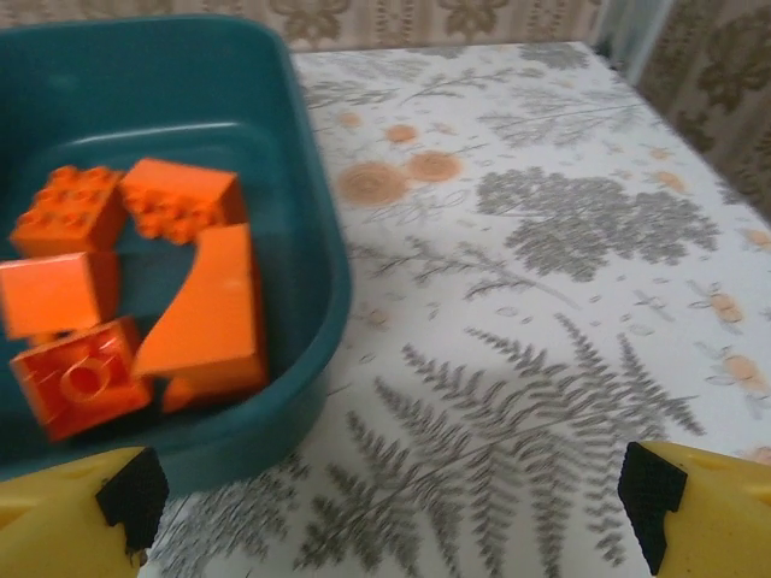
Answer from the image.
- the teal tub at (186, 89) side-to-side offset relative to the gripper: Left 117 mm.
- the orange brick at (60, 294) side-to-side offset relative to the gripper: Left 127 mm.
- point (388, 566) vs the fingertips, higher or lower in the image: Lower.
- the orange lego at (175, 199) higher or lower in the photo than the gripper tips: Higher.
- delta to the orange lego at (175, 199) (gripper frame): Left 94 mm, then up 20 mm, then forward 135 mm.
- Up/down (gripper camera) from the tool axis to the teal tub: Up.
